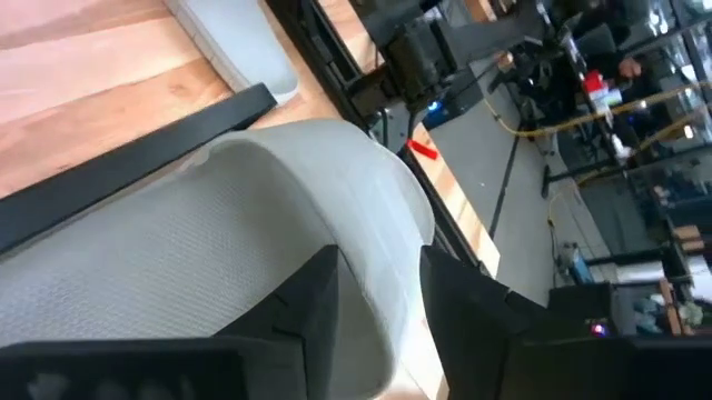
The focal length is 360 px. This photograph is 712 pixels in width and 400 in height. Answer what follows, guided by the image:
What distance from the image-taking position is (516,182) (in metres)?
3.541

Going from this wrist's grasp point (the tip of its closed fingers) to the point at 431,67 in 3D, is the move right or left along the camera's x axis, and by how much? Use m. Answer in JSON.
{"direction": "right", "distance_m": 0.073}

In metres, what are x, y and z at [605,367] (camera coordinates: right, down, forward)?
(0.029, 0.020, 0.041)

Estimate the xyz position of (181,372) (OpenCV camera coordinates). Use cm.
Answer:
(-1.7, 1.8, 3.6)

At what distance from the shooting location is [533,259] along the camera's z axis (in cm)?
325.9

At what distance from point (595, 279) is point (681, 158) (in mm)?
1503

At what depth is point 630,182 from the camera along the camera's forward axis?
4010 mm

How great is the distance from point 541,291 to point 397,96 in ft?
10.827

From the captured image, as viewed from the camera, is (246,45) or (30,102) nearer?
(30,102)

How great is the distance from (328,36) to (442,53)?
0.164 metres

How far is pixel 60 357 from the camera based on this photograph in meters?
0.035

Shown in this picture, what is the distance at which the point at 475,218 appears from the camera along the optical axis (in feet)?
2.236

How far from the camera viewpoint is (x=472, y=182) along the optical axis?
2.814 metres

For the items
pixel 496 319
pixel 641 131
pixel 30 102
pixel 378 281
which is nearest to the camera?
pixel 496 319

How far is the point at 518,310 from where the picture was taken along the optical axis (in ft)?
0.224

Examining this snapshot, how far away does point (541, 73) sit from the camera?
3820mm

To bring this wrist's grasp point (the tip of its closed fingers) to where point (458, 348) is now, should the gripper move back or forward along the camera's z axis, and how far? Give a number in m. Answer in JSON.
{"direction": "back", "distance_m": 0.028}

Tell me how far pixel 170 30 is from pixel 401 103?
257 mm

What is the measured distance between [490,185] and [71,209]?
3.205 metres

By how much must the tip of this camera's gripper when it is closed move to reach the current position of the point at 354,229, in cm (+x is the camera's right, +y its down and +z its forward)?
(-1.1, -0.8, 1.3)

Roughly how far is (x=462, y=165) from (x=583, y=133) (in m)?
2.103

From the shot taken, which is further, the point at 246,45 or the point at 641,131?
the point at 641,131

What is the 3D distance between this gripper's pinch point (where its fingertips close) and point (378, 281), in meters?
0.015

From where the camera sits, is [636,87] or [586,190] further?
[586,190]

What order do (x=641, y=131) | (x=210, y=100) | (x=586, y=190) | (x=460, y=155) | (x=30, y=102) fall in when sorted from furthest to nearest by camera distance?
(x=586, y=190)
(x=641, y=131)
(x=460, y=155)
(x=210, y=100)
(x=30, y=102)

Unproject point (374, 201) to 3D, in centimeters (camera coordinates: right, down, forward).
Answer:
(0.8, 0.2, 13.9)

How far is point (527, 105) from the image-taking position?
4.113 metres
